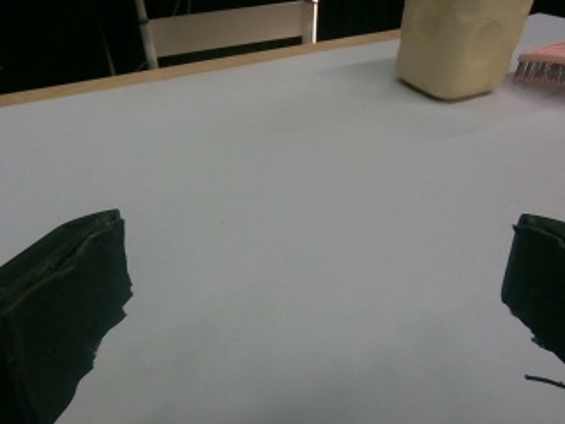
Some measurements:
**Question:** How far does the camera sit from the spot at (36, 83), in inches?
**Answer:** About 58.5 in

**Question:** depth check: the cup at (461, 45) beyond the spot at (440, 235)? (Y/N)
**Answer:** Y

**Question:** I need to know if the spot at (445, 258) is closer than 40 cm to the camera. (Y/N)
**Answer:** Y

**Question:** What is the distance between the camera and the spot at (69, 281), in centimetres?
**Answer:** About 6.7 cm

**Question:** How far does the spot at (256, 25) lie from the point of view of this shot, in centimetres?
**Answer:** About 171.8 cm

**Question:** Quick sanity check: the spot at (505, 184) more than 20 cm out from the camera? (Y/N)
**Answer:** Y

